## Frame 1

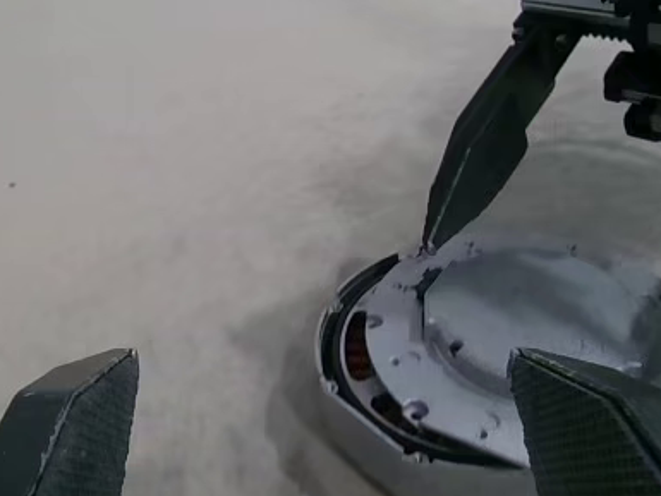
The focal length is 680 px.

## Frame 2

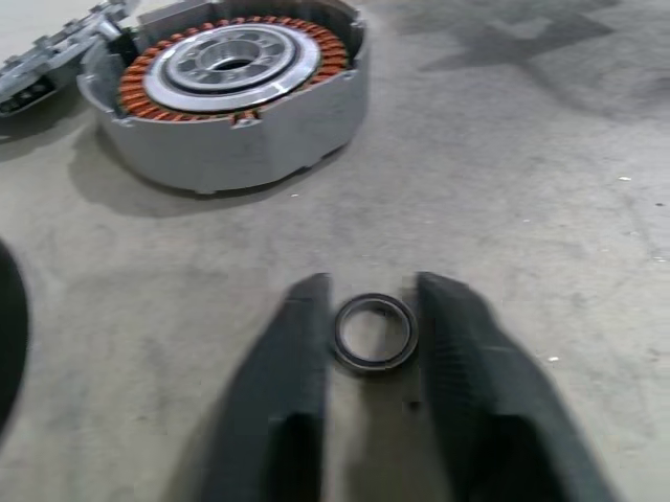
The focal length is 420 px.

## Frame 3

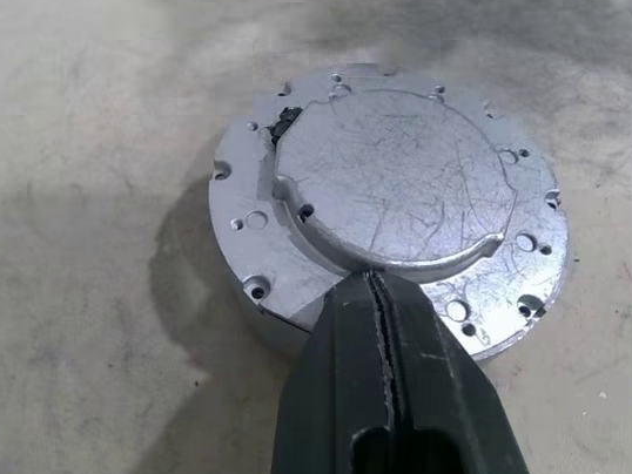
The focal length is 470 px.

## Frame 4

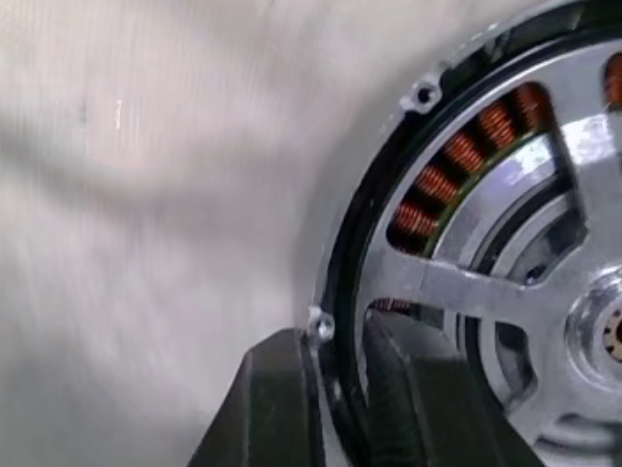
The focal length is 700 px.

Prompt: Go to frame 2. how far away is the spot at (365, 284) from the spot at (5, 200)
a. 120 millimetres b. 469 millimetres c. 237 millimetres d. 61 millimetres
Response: a

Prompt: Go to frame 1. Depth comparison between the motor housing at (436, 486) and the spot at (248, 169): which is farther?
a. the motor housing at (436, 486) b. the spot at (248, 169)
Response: b

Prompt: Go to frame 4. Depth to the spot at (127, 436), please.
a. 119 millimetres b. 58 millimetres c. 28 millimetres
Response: a

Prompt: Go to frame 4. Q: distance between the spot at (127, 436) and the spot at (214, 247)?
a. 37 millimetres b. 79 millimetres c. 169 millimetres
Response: a

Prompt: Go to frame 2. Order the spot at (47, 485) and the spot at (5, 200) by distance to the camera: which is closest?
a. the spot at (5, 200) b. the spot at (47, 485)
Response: b

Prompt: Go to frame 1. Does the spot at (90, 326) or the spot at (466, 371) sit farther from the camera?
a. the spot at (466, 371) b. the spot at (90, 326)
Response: b

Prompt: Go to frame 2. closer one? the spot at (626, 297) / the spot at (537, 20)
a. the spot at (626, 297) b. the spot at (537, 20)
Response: a

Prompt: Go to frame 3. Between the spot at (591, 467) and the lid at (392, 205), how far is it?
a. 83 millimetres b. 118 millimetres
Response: a

